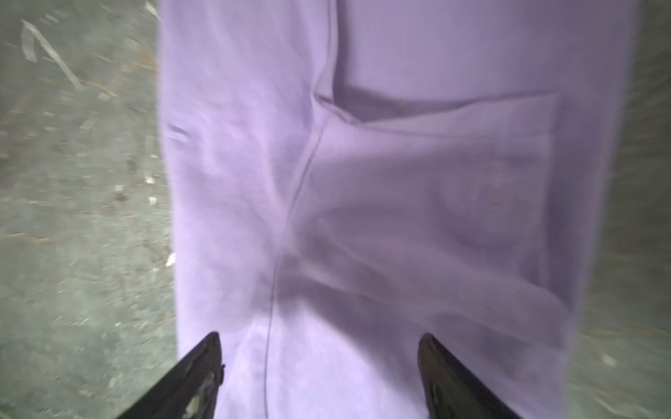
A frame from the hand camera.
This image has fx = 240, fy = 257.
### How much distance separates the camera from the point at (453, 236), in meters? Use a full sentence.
Looking through the camera, the point at (453, 236) is about 0.104m away.

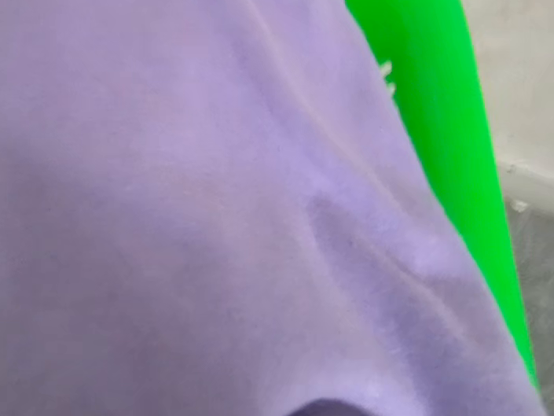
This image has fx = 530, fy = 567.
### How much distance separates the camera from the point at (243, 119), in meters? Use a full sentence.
Looking through the camera, the point at (243, 119) is about 0.107m away.

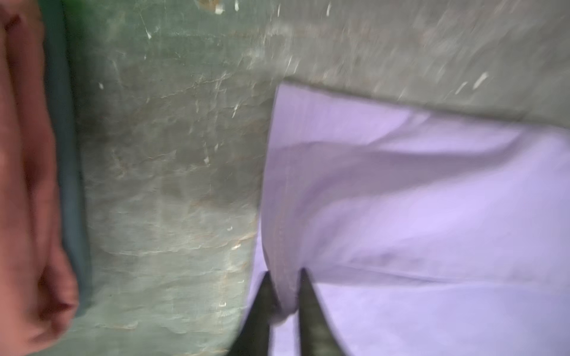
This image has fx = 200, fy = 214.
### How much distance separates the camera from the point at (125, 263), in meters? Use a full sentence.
Looking through the camera, the point at (125, 263) is about 0.160m away.

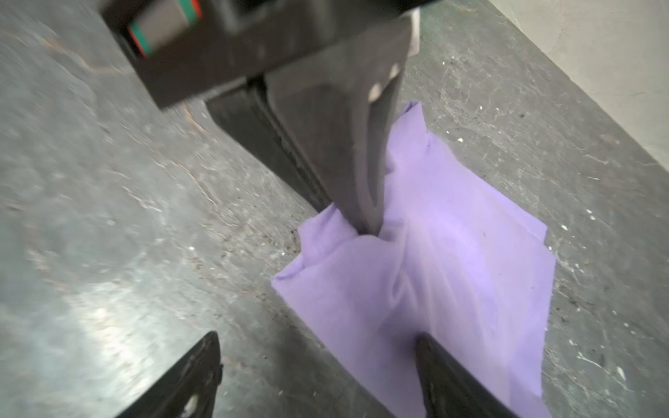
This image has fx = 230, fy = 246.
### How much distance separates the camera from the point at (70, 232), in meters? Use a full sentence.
Looking through the camera, the point at (70, 232) is about 0.144m away.

